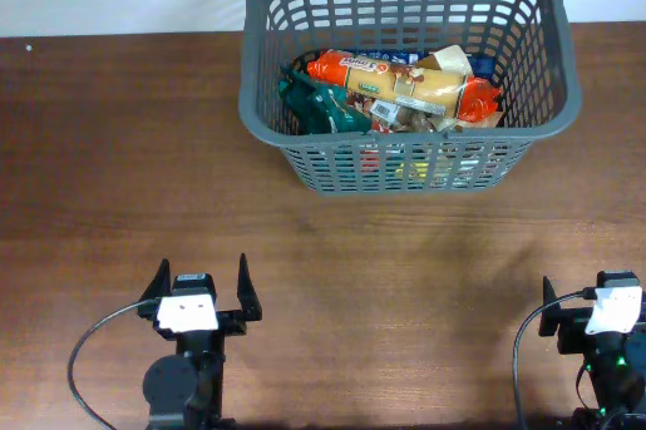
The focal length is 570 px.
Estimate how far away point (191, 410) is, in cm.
60.2
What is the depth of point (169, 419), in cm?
57.7
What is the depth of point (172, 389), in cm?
58.9
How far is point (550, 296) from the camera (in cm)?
75.0
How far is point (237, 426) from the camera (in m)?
0.727
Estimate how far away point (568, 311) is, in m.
0.721
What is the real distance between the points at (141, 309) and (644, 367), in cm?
57.4
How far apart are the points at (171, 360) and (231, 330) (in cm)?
13.1
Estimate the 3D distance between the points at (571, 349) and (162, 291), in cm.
54.1
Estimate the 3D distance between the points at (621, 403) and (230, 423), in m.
0.459
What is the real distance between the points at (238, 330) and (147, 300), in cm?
11.8
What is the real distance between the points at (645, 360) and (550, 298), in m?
0.163
